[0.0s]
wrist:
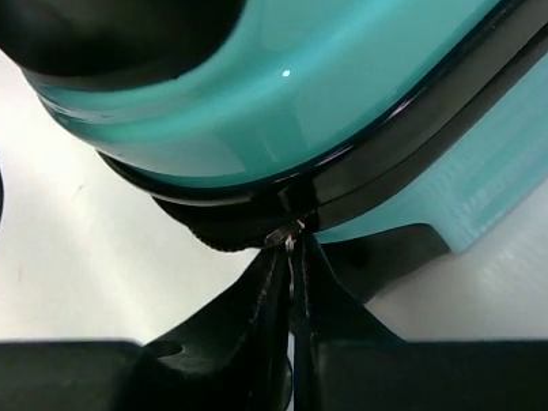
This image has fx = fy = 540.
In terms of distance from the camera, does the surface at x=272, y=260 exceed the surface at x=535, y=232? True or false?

false

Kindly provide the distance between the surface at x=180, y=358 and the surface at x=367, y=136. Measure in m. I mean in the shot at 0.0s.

Around 0.065 m, point to point.

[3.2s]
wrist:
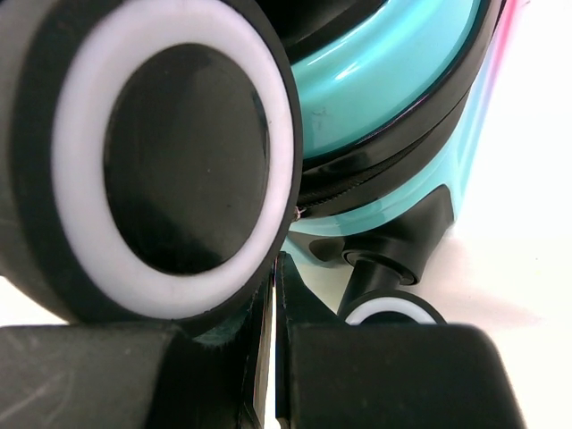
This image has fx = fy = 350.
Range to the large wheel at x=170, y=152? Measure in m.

Around 0.069 m.

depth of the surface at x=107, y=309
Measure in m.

Close to 0.058 m.

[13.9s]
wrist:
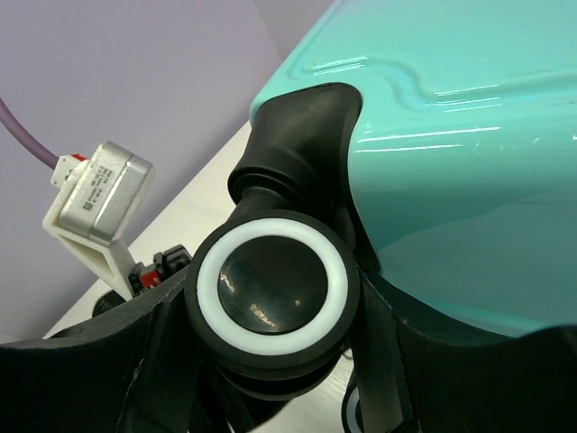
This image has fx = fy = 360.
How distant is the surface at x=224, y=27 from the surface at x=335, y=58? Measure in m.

Somewhere around 0.627 m.

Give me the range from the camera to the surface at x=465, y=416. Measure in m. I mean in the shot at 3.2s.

I'd estimate 0.029 m.

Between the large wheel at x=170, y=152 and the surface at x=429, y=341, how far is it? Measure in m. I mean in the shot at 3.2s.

Roughly 0.056 m.

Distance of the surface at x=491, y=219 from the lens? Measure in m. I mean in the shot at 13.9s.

0.126 m, roughly.

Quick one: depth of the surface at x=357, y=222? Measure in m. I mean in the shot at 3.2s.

It's 0.208 m away.

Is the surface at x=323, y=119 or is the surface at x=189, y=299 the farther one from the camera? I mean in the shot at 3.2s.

The surface at x=323, y=119 sits farther back.

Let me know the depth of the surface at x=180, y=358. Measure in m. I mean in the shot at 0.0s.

0.070 m, roughly.

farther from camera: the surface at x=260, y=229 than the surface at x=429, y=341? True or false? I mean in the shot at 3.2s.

true

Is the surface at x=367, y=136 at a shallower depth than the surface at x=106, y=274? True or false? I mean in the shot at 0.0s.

true

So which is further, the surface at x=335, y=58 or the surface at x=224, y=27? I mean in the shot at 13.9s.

The surface at x=224, y=27 is further away.

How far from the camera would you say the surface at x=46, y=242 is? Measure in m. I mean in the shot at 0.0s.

It's roughly 0.342 m from the lens.

